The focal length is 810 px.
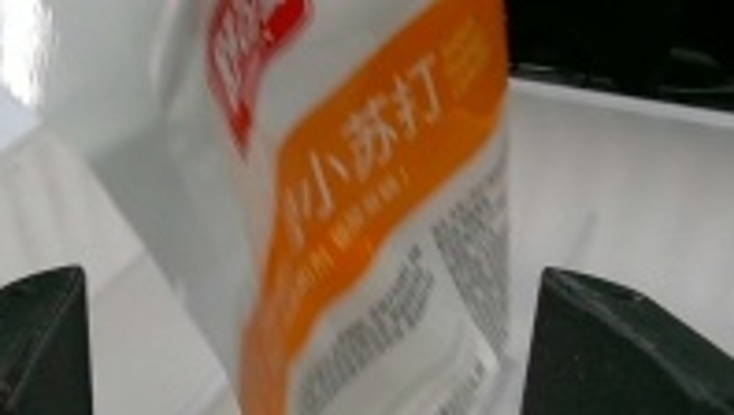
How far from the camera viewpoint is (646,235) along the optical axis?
24.4cm

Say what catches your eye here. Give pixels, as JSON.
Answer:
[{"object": "packet", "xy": [365, 224]}]

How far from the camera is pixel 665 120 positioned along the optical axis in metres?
0.23

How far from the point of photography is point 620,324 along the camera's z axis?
89mm

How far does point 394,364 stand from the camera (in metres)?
0.17

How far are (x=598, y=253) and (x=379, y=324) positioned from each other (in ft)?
0.38

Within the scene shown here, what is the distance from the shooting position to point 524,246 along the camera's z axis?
0.25 m

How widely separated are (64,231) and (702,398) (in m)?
0.19

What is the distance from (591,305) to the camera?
95mm

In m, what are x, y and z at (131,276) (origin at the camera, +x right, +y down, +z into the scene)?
(-0.065, 0.019, 0.215)

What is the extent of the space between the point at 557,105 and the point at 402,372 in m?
0.11

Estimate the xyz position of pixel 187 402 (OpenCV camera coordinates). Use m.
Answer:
(-0.054, 0.059, 0.236)

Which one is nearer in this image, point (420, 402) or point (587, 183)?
point (420, 402)

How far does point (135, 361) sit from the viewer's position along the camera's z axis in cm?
21.8

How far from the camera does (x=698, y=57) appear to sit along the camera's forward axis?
190.4cm

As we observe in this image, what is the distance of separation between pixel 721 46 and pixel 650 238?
5.822ft
